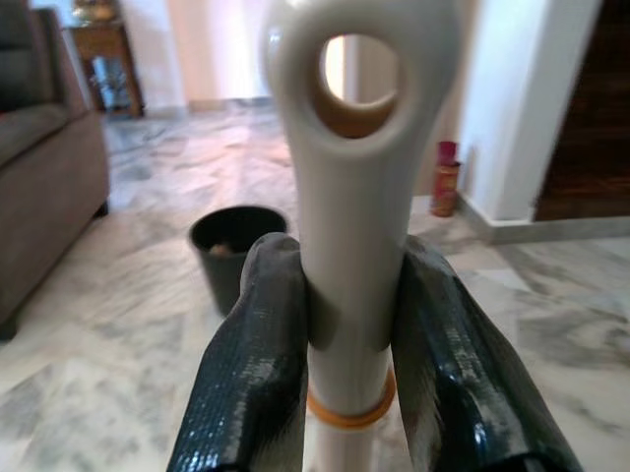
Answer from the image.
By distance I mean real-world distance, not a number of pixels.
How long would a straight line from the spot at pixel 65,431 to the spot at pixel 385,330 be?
110.4 cm.

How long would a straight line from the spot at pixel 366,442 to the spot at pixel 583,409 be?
101.3 cm.

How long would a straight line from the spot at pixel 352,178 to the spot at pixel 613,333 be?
130.2 cm.

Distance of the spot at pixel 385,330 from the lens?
8.8 cm.

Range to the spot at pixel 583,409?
88.7 cm.

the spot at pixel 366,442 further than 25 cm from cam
No.

